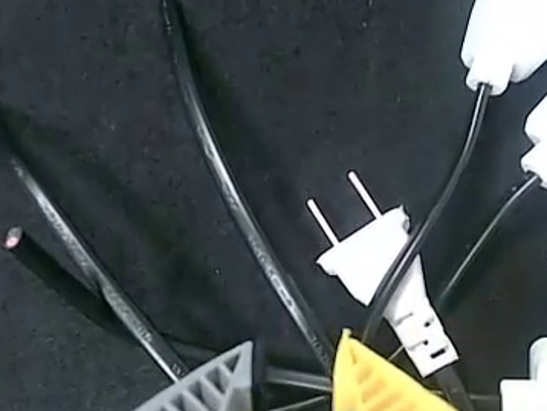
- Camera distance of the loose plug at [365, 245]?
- ~165mm
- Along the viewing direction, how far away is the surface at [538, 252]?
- ~176mm
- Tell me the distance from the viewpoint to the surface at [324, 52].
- ~189mm
